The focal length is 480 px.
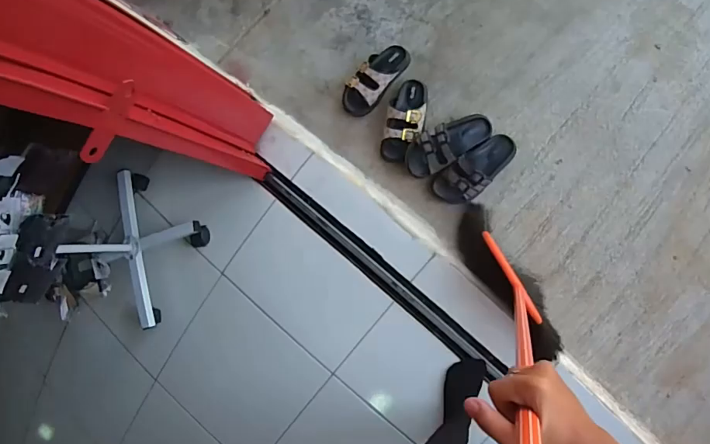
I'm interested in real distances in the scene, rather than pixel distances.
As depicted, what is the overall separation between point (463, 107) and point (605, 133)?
1.289 ft

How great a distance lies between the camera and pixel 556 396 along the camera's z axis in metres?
0.324

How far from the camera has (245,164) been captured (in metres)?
1.154

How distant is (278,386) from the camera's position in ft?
3.855

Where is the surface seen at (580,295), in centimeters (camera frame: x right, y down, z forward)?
(57.0, 16.8, 110.9)

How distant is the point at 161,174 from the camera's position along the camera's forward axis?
1301 millimetres

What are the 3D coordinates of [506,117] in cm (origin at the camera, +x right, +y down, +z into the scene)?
(39.4, -29.2, 122.2)

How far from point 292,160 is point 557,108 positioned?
711mm

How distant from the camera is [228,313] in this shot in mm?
1224

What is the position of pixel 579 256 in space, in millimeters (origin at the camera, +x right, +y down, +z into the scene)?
(569, 69, 1122)

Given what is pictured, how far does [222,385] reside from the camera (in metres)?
1.213

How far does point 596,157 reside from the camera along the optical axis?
3.795 feet

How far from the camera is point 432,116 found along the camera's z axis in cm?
121.9

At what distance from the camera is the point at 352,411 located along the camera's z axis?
1.119 metres

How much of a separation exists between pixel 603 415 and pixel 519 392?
85.8 centimetres
